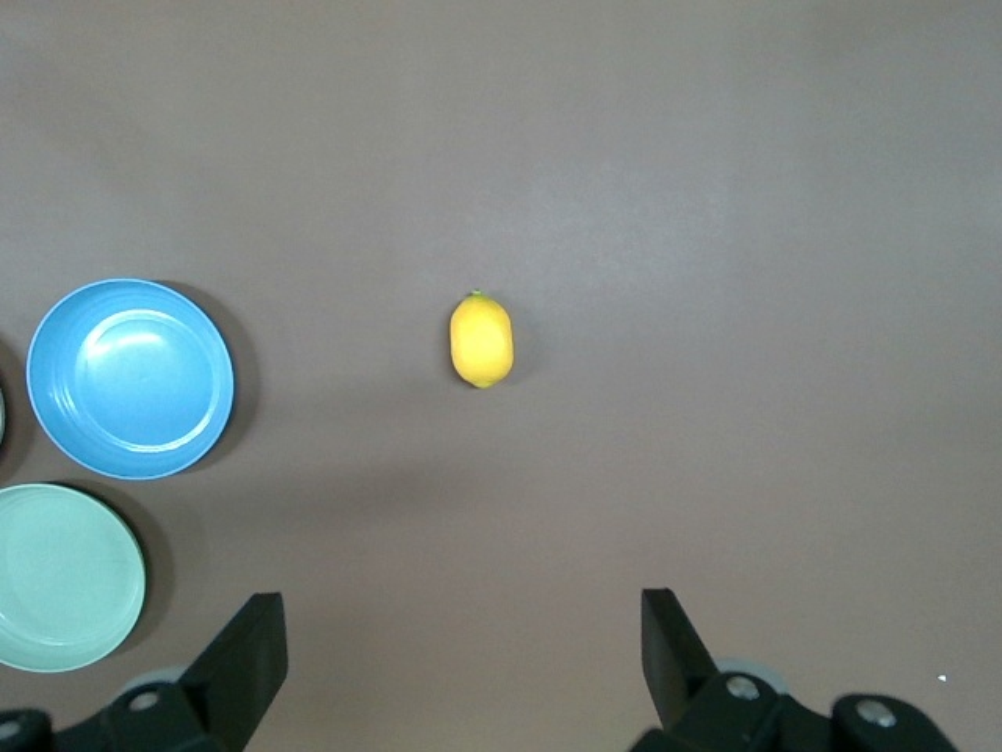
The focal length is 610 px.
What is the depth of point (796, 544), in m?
0.647
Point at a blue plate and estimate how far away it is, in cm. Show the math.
Position in the image: (130, 368)
Endpoints: (56, 305), (203, 452)
Apparent size = √((203 − 56)² + (452 − 305)²) = 208 px
Actual size ≈ 19.8 cm
Depth = focal length × actual size ÷ apparent size = 610 × 19.8 ÷ 208 = 58.1 cm
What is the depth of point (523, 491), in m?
0.636
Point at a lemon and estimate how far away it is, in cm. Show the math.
Position in the image: (481, 325)
Endpoints: (482, 293), (482, 387)
Apparent size = 387 − 293 = 94 px
Actual size ≈ 8.9 cm
Depth = focal length × actual size ÷ apparent size = 610 × 8.9 ÷ 94 = 57.8 cm
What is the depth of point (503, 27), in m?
0.584
